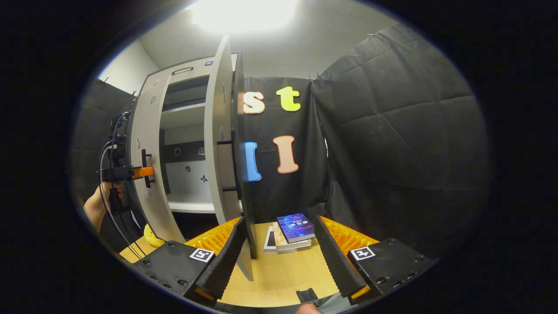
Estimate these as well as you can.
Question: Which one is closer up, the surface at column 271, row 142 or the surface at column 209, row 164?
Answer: the surface at column 209, row 164

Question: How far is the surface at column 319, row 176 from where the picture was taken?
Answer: about 1.050 m

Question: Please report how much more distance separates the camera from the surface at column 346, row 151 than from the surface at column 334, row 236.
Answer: about 0.747 m

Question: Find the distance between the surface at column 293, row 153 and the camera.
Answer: about 1.091 m

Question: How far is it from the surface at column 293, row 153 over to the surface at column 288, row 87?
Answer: about 0.684 m

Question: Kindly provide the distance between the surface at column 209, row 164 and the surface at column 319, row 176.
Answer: about 0.945 m

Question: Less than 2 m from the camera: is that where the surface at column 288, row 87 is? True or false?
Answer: true

